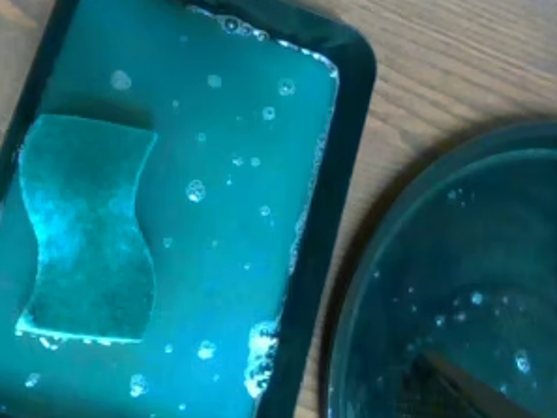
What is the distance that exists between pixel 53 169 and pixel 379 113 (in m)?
0.215

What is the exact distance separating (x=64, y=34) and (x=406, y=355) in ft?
0.921

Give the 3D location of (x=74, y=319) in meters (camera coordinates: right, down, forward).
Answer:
(-0.104, 0.057, 0.302)

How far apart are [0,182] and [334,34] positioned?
0.211 meters

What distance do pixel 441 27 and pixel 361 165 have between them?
11.9 cm

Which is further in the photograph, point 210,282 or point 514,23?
point 514,23

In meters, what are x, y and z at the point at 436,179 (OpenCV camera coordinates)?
(0.097, -0.020, 0.411)

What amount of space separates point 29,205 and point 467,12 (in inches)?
12.90

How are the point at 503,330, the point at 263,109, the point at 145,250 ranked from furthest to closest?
the point at 503,330, the point at 263,109, the point at 145,250

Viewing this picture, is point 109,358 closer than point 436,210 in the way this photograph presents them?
Yes

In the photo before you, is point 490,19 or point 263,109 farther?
point 490,19

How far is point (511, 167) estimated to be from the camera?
1.439ft

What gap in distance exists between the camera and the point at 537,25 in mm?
469

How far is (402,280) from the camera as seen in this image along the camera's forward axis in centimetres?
40.0

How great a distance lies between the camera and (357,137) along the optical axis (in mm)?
369

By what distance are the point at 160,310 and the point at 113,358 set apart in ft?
0.121

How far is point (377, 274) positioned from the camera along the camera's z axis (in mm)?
392

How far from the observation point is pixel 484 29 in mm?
451

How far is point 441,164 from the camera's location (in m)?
0.413

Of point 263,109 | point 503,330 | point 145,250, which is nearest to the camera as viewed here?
point 145,250

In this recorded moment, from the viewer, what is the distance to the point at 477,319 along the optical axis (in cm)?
41.8

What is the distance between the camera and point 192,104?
0.358 m

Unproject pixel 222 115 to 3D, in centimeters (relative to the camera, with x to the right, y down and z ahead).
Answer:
(-3.5, -5.7, 36.5)
